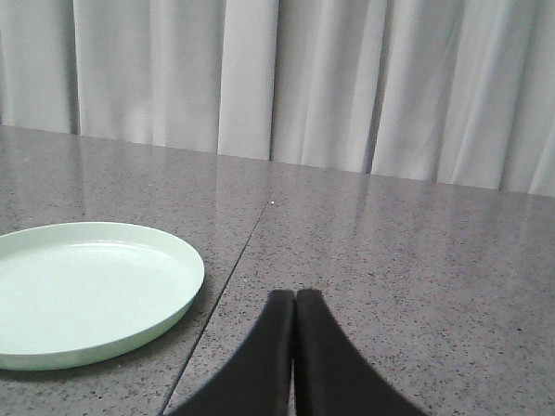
The approach-axis offset between the TCP and the plate is 204 mm.
I need to move sideways to line up with the plate, and the move is 152 mm left.
